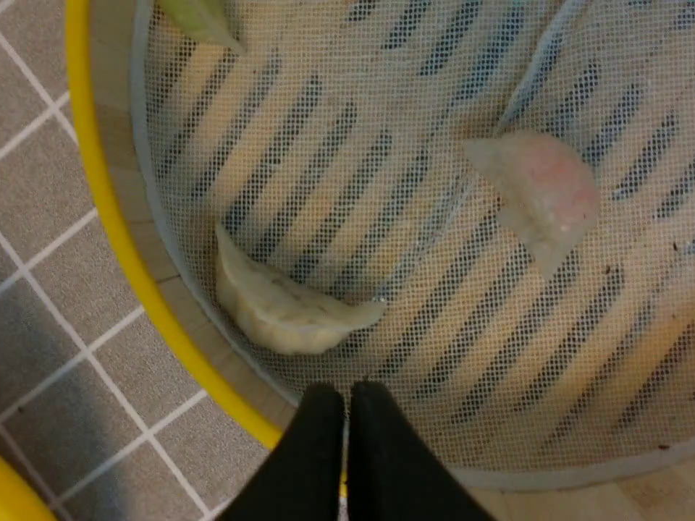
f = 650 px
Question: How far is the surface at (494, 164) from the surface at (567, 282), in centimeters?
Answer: about 4.4 centimeters

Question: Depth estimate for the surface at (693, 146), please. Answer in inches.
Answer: about 7.9 inches

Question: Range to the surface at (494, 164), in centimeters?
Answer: about 20.1 centimeters

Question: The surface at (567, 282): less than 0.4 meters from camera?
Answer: yes

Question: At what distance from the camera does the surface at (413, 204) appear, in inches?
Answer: about 8.3 inches

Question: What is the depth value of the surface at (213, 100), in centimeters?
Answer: about 20.8 centimeters

